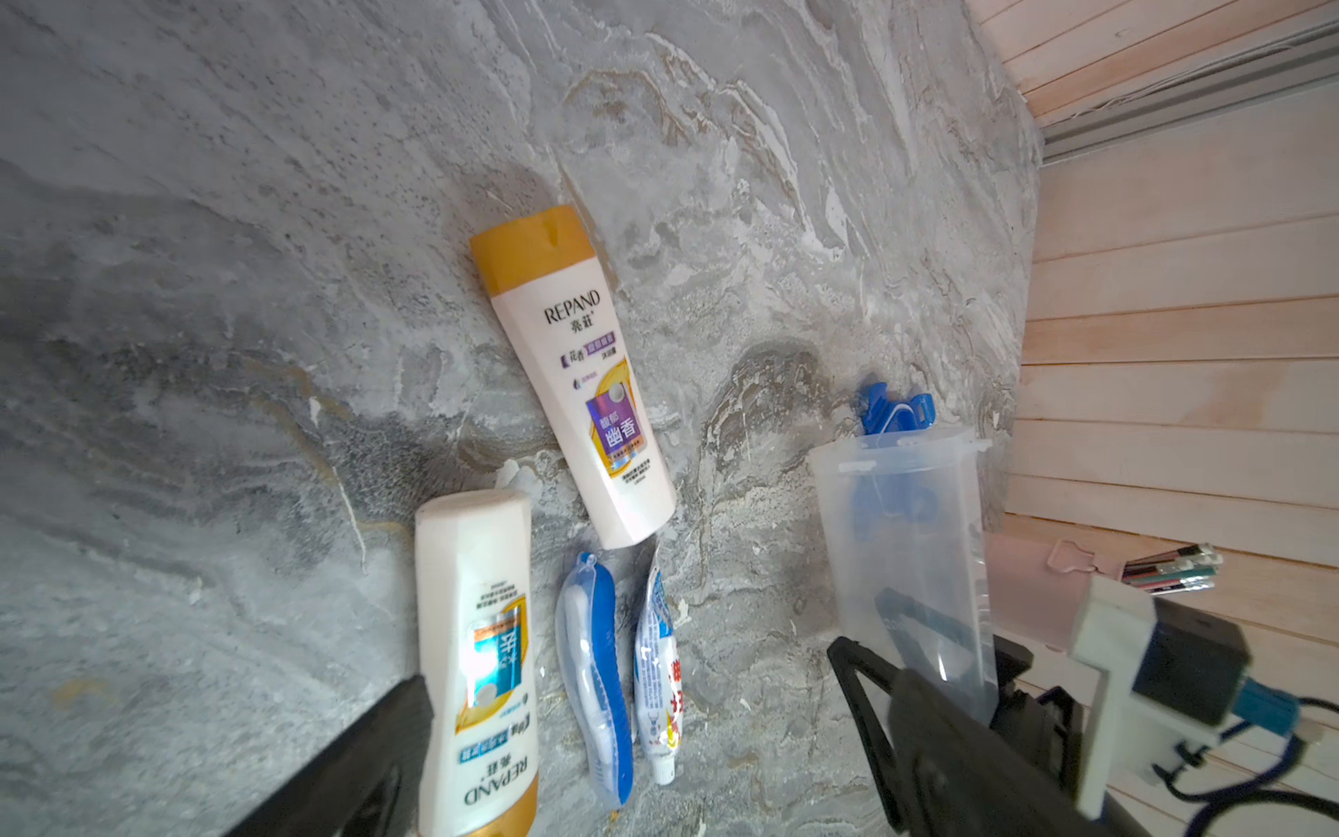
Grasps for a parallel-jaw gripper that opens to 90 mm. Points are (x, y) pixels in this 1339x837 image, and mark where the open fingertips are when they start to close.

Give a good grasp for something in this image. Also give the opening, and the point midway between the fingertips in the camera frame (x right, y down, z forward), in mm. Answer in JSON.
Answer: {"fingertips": [[478, 442], [660, 372]], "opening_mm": 82, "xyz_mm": [-30, -9, 184]}

